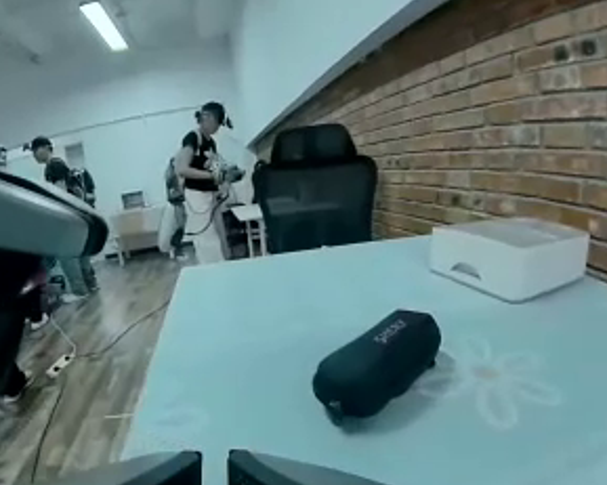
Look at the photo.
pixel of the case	(374, 366)
